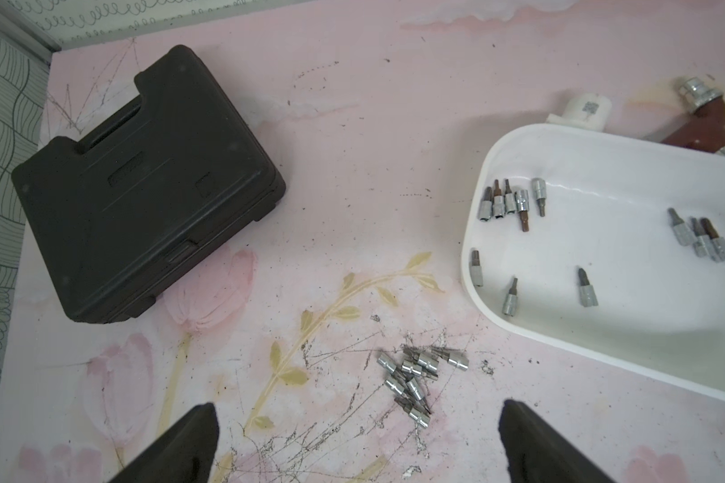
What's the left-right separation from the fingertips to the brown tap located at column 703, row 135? right by 31.1 cm
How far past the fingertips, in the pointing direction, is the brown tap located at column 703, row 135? 22.4 cm
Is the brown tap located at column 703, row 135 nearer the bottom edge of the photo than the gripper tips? no
